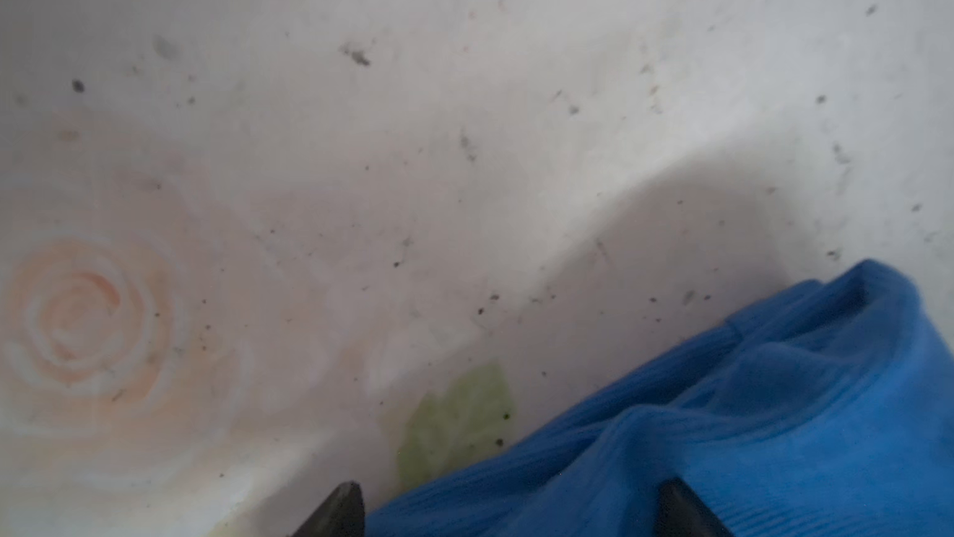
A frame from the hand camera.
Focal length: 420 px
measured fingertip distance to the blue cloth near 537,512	1.1 cm
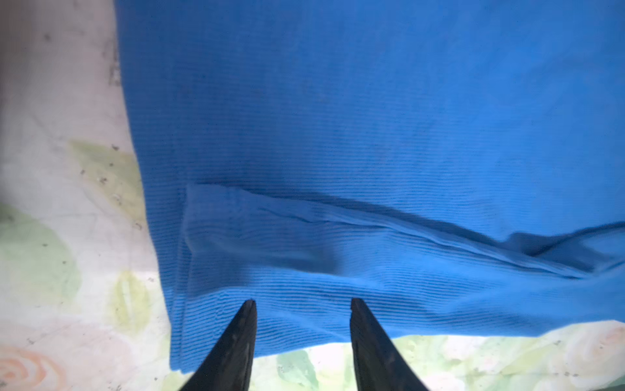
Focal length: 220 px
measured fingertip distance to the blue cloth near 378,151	7.5 cm
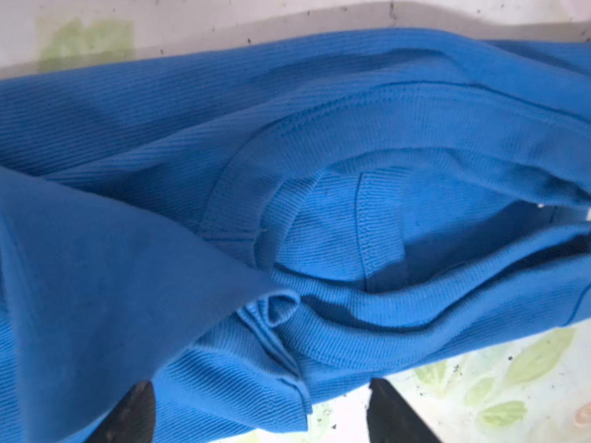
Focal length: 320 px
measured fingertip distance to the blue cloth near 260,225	6.6 cm
